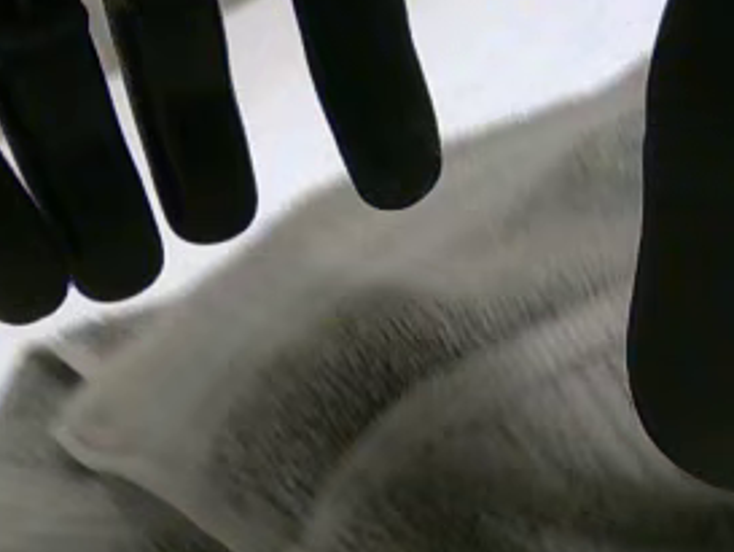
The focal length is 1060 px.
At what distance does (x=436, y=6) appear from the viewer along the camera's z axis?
1.655ft

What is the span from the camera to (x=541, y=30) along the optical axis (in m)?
0.43

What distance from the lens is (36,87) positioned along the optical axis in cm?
12.0

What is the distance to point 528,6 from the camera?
17.95 inches
